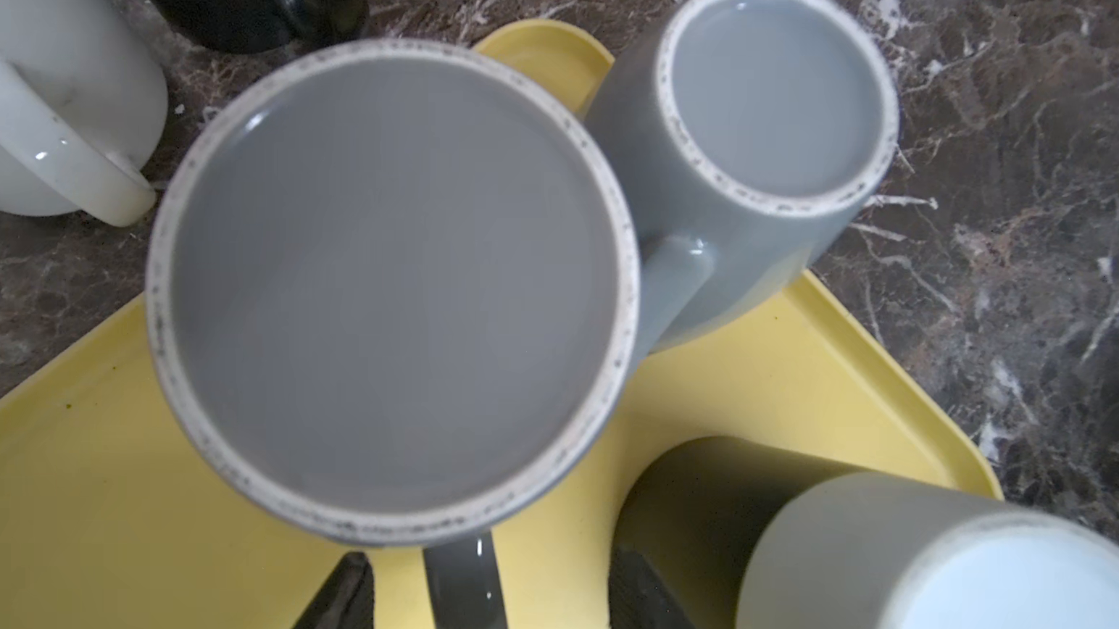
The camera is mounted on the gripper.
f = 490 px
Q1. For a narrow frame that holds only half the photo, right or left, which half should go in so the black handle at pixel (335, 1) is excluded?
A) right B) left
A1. A)

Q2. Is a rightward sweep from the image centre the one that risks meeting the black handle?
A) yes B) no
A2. B)

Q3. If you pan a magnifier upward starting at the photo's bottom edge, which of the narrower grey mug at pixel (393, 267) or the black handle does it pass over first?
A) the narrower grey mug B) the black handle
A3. A)

